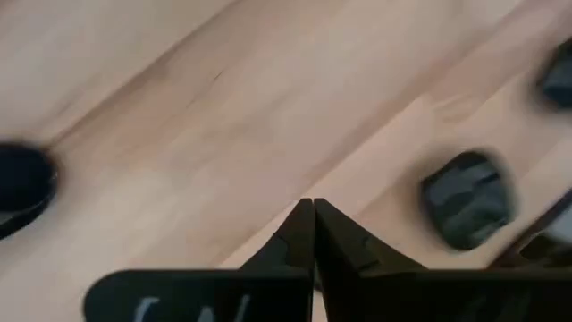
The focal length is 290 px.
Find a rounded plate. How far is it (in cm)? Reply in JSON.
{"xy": [465, 197], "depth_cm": 23.8}
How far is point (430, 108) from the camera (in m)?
0.242
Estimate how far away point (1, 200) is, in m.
0.166
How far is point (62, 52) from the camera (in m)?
0.170
